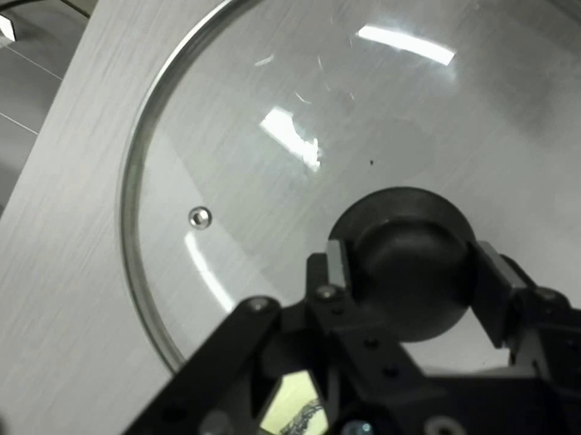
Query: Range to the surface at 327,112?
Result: Around 0.34 meters.
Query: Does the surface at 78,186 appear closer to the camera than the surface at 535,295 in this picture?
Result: No.
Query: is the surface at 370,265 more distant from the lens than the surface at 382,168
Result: No.
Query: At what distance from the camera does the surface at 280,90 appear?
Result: Around 0.34 meters.
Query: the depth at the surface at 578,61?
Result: Around 0.31 meters.
